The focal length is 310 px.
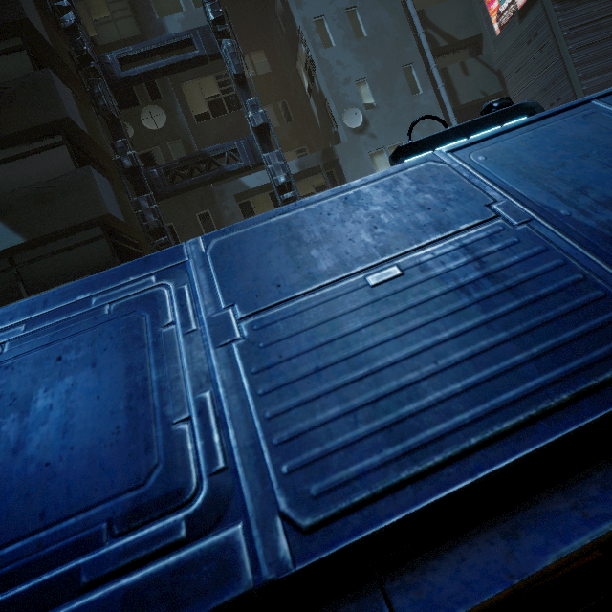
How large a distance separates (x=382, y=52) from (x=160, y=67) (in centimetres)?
915

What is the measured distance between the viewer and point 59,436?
2.30 ft

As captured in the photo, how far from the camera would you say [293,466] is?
603 millimetres

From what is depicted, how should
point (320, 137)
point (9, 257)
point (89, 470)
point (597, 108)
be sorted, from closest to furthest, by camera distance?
point (89, 470) < point (597, 108) < point (9, 257) < point (320, 137)

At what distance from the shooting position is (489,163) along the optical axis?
106 cm

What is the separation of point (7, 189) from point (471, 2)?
21702 millimetres

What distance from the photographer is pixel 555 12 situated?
485 inches

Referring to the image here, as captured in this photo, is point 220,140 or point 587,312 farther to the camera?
point 220,140

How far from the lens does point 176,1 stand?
486 inches

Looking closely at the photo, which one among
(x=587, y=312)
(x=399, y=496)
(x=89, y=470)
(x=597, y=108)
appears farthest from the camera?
(x=597, y=108)

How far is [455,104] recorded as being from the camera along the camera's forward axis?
1517cm

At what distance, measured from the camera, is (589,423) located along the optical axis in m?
0.58

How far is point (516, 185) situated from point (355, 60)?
1578cm

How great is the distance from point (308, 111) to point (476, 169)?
17.9m

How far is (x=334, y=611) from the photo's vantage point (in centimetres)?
52

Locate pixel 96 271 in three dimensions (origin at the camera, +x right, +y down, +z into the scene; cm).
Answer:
(-638, -106, 930)

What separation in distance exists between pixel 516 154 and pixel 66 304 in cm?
157

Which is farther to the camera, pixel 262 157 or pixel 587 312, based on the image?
pixel 262 157

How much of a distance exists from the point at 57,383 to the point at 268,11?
21.8 m

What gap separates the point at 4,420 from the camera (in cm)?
74

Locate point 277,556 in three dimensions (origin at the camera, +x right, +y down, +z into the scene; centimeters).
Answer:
(-5, 43, 53)

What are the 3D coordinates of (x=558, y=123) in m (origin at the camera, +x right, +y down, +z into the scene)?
(0.94, -0.68, 1.14)

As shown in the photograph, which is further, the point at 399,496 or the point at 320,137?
the point at 320,137
